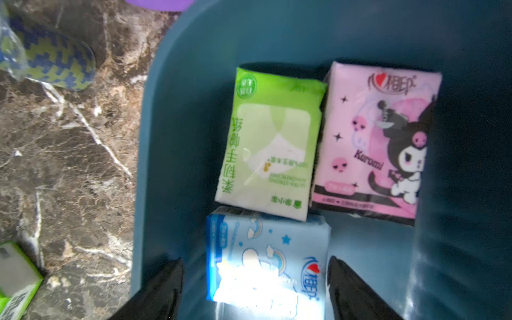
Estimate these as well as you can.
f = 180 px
**L/R offset to the pink packet @ x=381, y=101 from the tips? [cm] Answer in a sentence.**
It comes to 6.0 centimeters to the right.

**L/R offset to the blue-and-white cartoon pocket tissue packet @ x=265, y=251 from the tips? [cm] Answer in a sentence.**
It comes to 0.6 centimeters to the right.

**L/R offset to the green packet @ x=276, y=117 from the tips? [cm] Answer in a sentence.**
It comes to 1.1 centimeters to the right.

